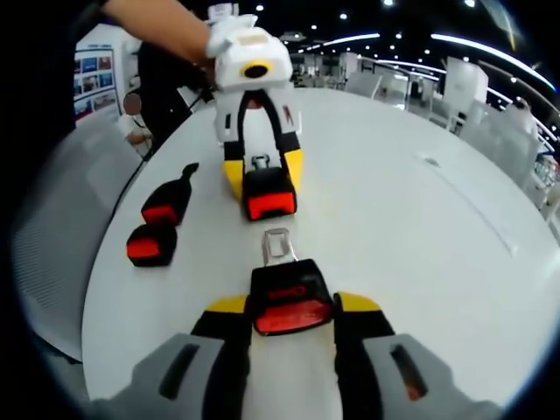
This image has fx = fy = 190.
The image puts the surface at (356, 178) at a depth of twenty-four centimetres.
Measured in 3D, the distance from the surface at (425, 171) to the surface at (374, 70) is six hundred thirty-nine centimetres.
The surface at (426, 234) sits sixteen centimetres from the camera.
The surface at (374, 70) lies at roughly four hundred centimetres from the camera.
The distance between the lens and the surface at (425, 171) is twenty-six centimetres.
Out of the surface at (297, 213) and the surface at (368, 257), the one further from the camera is the surface at (297, 213).
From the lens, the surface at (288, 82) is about sixteen centimetres away.
